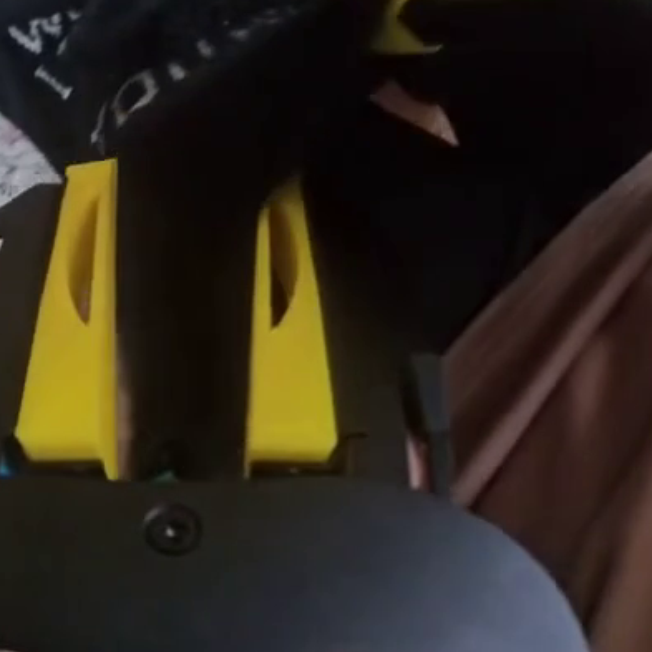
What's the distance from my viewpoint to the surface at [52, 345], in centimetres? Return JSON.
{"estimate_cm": 7.0}
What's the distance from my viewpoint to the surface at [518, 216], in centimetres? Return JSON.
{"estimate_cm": 19.7}
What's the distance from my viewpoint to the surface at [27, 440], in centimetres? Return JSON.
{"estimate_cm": 6.1}
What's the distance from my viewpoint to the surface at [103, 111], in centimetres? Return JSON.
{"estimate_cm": 24.5}
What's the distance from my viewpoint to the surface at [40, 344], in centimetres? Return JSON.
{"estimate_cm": 7.0}
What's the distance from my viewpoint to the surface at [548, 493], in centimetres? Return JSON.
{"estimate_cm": 14.2}
